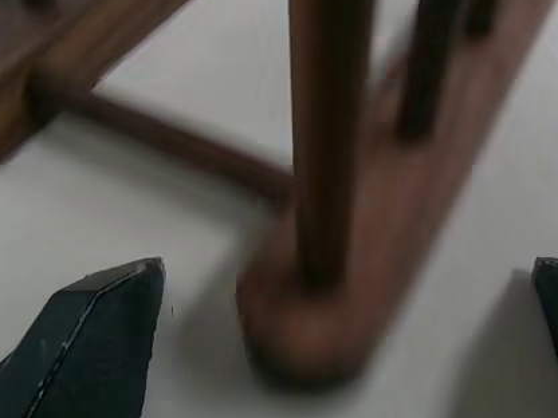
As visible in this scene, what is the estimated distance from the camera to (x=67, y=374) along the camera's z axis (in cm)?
6.5

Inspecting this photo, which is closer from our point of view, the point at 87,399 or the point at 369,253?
the point at 87,399

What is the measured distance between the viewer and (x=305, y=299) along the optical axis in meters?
0.091

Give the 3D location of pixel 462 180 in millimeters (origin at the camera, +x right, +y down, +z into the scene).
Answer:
(41, -6, 117)

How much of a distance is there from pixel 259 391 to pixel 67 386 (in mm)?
37

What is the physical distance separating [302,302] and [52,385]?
0.043 m

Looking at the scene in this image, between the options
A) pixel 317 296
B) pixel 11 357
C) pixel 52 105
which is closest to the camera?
pixel 11 357

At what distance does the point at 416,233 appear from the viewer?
0.338ft

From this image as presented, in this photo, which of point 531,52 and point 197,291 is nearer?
point 197,291

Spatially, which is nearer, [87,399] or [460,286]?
[87,399]

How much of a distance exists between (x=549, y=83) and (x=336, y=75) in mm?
106

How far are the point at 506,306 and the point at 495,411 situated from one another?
0.022 meters

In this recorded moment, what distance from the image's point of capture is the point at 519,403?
8.9 cm

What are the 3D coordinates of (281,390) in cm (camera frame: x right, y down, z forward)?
(0.0, 3.2, 9.2)

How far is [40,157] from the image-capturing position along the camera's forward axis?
0.136 meters

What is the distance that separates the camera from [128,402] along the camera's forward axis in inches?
3.19

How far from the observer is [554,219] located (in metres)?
0.112

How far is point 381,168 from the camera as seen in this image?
109mm

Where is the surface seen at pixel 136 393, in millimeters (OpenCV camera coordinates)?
(-23, 30, 84)

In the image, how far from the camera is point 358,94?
6.5 cm

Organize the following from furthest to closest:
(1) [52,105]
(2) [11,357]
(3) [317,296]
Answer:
(1) [52,105] > (3) [317,296] > (2) [11,357]

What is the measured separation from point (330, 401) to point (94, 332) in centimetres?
4.2

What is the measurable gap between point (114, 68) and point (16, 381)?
0.114 metres
